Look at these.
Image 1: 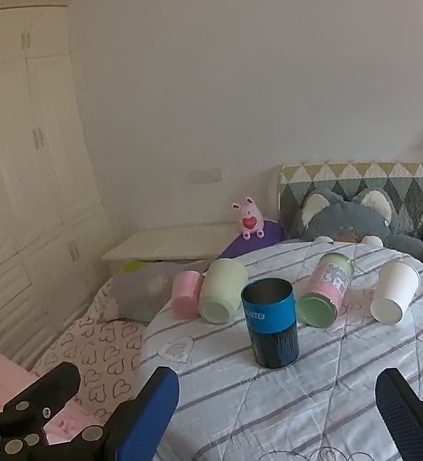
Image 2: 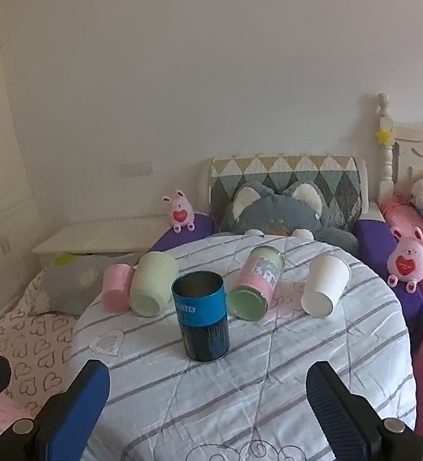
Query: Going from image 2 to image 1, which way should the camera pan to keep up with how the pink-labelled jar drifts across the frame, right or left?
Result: Right
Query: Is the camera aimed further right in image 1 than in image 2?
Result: No
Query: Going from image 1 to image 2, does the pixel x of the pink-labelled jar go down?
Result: Yes
